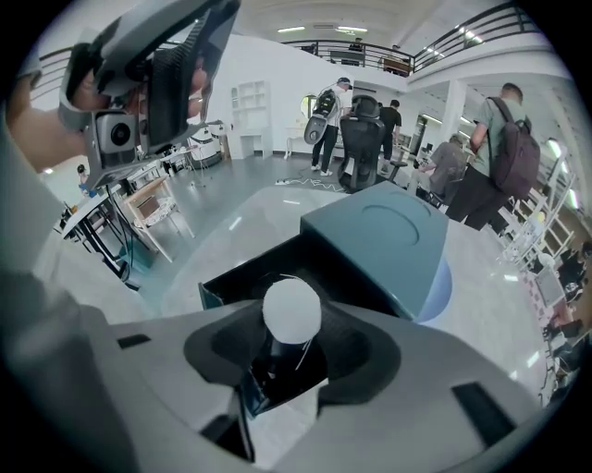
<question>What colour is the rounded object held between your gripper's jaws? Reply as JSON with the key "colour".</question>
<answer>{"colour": "white"}</answer>
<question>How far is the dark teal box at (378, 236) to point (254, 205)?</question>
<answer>0.32 meters</answer>
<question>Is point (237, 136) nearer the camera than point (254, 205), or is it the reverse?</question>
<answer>Point (254, 205)</answer>
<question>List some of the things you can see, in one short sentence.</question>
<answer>I can see a teal cabinet-like box with an open drawer, several people, a black office chair, shelves and an upper-level railing.</answer>
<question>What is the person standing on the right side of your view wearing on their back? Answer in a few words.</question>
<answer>A dark backpack</answer>
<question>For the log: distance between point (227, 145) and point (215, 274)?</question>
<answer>4.08 meters</answer>
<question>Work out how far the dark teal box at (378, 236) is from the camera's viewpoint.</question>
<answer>0.15 meters</answer>
